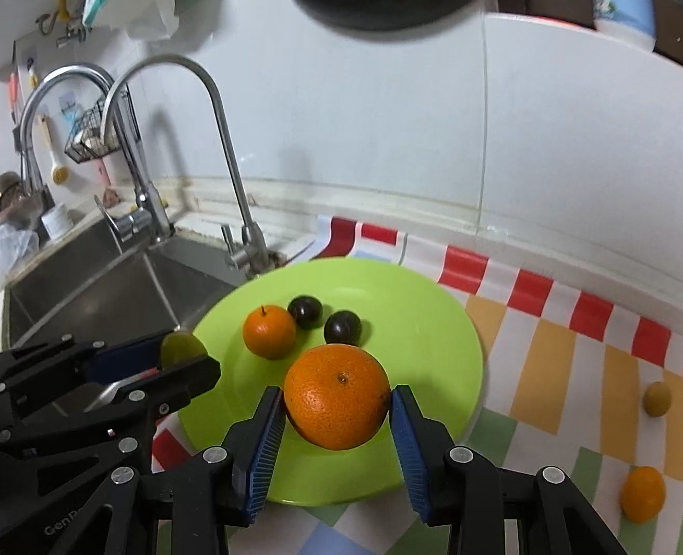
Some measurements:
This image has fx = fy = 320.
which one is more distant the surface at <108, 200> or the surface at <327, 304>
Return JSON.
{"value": "surface at <108, 200>"}
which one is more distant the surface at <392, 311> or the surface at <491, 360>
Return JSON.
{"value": "surface at <392, 311>"}
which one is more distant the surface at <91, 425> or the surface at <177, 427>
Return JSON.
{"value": "surface at <177, 427>"}
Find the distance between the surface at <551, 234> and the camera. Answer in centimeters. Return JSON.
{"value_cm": 24.6}
